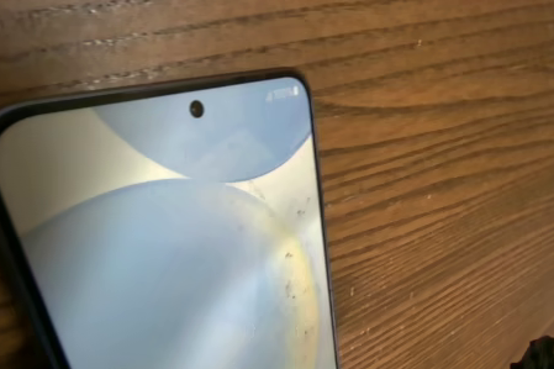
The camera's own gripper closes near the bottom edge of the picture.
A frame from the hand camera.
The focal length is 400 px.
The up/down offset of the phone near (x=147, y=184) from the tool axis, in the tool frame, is 4.3 centimeters up.
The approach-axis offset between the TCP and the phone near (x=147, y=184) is 0.8 centimeters.
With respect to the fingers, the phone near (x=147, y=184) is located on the left.
